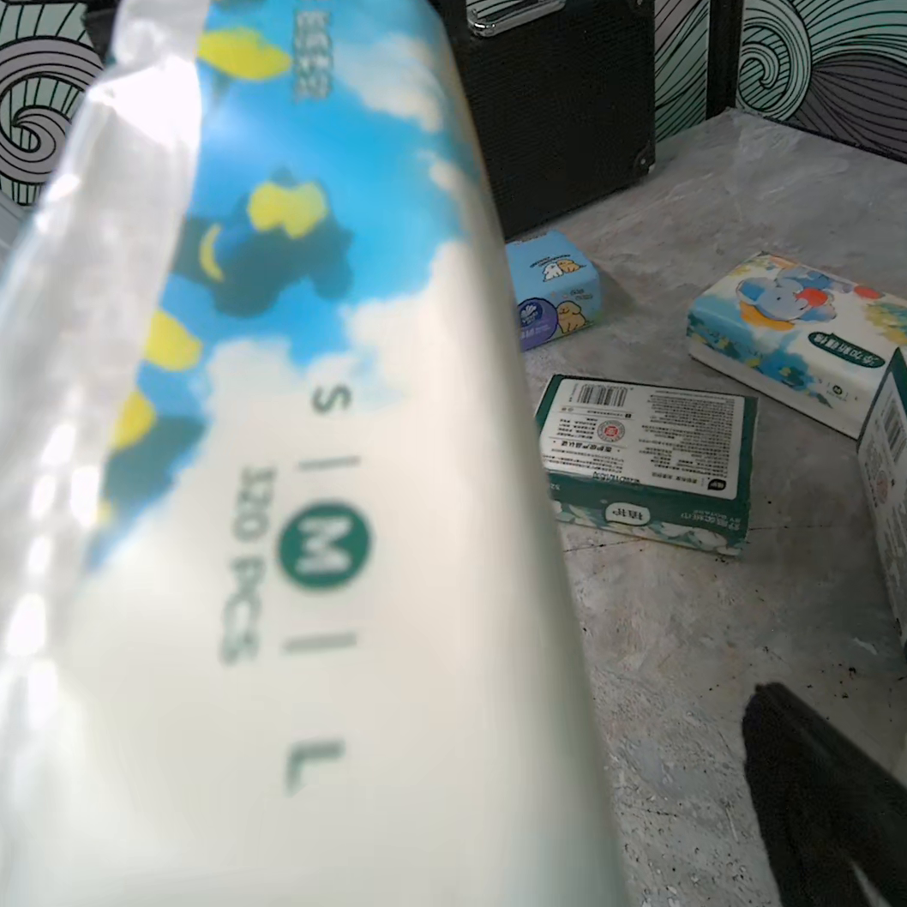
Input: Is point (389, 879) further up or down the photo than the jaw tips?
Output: down
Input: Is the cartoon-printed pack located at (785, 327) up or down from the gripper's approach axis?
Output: down
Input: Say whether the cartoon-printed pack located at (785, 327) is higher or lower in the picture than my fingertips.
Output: higher
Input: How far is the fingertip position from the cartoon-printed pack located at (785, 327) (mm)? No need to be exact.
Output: 410 mm
